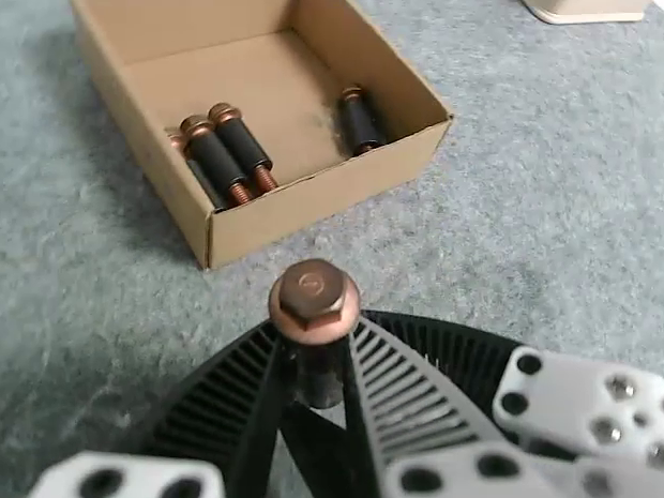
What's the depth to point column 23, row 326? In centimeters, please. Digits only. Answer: 20.9
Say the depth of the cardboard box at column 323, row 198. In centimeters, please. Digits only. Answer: 25.0
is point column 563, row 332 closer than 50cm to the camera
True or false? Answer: True.
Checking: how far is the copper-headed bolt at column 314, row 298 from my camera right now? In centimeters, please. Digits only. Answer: 10.2
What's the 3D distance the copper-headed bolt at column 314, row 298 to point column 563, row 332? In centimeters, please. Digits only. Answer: 21.7
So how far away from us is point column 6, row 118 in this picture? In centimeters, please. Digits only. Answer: 26.1
